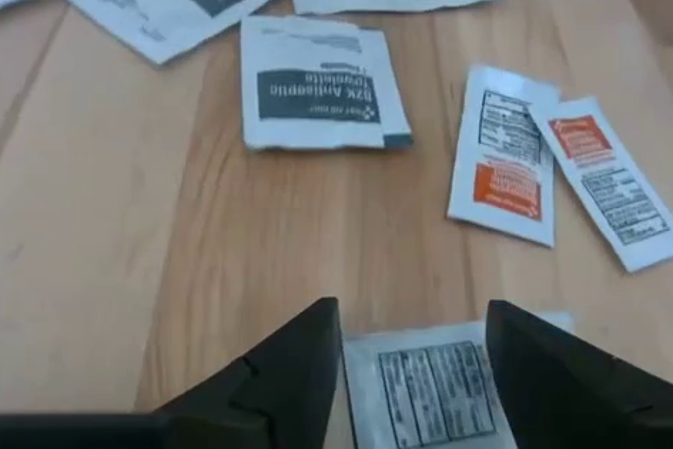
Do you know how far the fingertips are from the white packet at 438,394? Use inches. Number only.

0.7

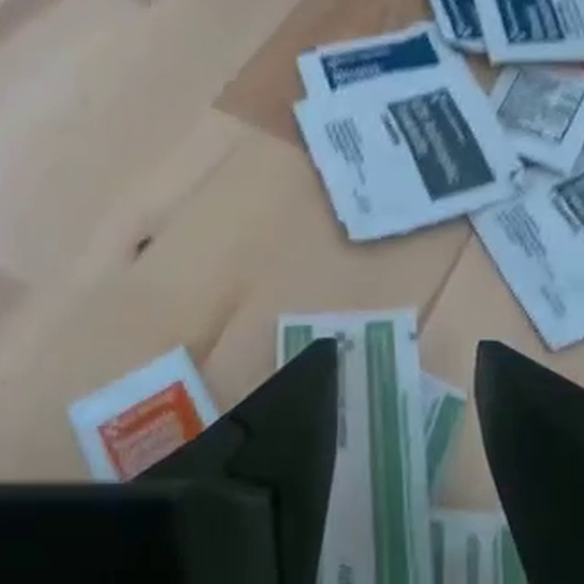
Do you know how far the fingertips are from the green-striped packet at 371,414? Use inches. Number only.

1.4

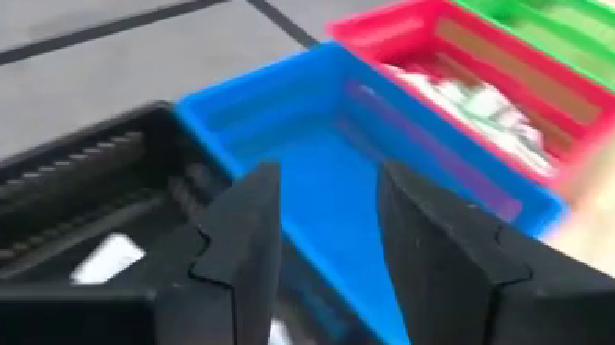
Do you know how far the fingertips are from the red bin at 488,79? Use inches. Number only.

10.9

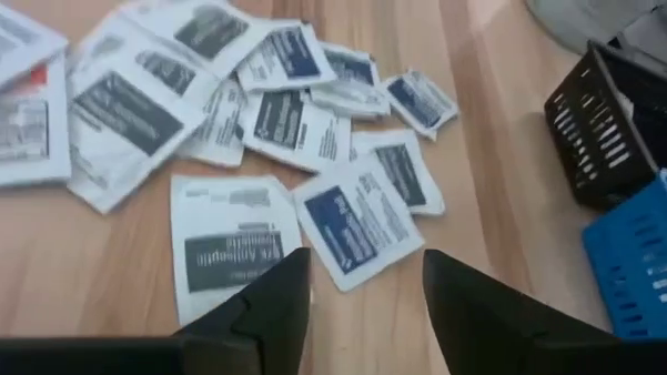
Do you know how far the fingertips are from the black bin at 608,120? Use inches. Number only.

8.5

